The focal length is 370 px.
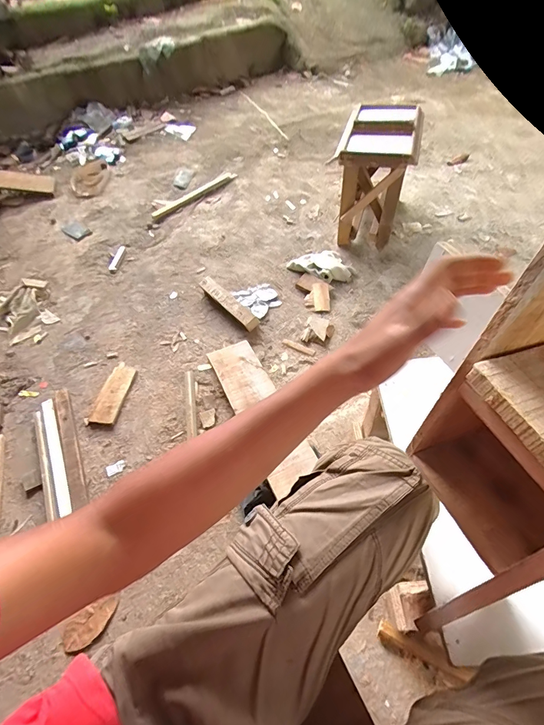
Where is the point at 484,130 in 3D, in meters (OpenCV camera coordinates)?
(0.990, -1.081, 1.701)

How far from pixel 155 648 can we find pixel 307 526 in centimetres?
17.8

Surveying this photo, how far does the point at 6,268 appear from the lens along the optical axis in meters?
1.298

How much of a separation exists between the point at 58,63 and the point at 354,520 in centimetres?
257.6

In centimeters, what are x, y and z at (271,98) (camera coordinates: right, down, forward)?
(-0.5, -144.9, 200.7)

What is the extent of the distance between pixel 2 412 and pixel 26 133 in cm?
177.0

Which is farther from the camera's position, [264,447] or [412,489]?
[412,489]

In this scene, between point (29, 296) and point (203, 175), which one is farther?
point (203, 175)

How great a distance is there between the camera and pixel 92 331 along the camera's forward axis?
1.096 m

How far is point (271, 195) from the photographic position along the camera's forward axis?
147.4cm

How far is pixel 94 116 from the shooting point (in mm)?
1892

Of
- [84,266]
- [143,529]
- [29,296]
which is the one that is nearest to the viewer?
[143,529]

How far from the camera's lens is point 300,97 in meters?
2.005

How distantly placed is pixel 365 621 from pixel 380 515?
39.8cm

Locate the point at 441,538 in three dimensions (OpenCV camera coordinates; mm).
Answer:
(325, 337, 702)

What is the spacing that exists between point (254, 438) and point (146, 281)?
1.042 metres

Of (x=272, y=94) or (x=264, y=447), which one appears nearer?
(x=264, y=447)

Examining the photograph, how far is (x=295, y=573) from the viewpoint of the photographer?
1.172 feet

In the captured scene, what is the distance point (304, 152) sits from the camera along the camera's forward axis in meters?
1.685

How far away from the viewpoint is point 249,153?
5.351ft

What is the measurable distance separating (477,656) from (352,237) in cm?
112.3

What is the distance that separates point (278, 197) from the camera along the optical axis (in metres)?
1.474

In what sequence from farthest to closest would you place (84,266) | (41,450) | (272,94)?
(272,94)
(84,266)
(41,450)
